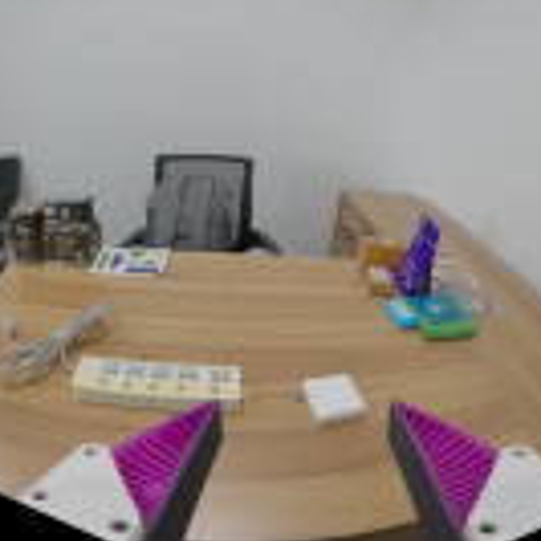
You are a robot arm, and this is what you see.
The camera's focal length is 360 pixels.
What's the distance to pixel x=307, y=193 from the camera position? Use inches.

79.2 in

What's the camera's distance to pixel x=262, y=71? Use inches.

65.2 in

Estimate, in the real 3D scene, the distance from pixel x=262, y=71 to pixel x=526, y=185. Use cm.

137.7 cm

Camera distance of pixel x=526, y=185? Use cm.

102.0 cm

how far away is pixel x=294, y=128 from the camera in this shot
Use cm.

182.7 cm

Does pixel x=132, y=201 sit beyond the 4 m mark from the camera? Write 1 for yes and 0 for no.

0

